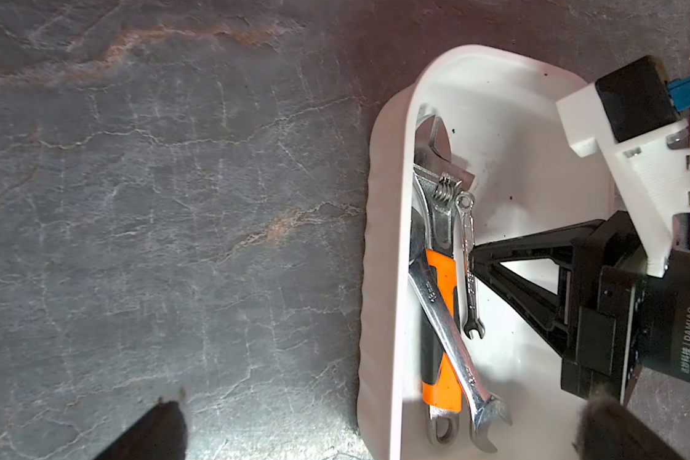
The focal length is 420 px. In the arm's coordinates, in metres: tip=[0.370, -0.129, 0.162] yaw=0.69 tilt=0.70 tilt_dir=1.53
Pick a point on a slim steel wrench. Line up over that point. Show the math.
Slim steel wrench: at (466, 233)
Spot straight below the gripper: (248, 291)
Error right in the image ≈ 0.144 m
Error up in the image ≈ 0.024 m
Image right, in the arm's axes = (cos(yaw), sin(yaw)) = (cos(0.69), sin(0.69)) = (0.771, 0.637)
Image up, in the arm's axes = (-sin(yaw), cos(yaw)) = (-0.637, 0.771)
Move = error right × image right + error up × image up = 0.144 × (0.771, 0.637) + 0.024 × (-0.637, 0.771) = (0.096, 0.110) m
New position = tip + move = (0.370, -0.129) + (0.096, 0.110) = (0.466, -0.019) m
Distance to move = √(0.096² + 0.110²) = 0.146 m
Already lined up (within 0.02 m)? 0.146 ≥ 0.02, so no
